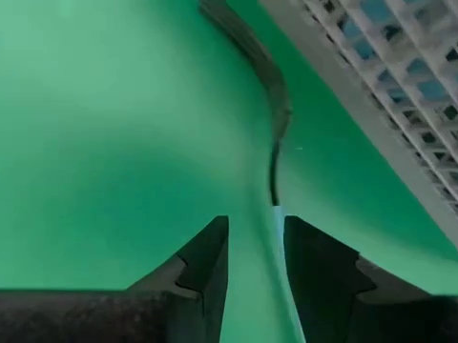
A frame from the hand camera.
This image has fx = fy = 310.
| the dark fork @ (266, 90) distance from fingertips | 6 cm |
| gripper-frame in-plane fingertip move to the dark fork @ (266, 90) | 1 cm to the right and 4 cm up |
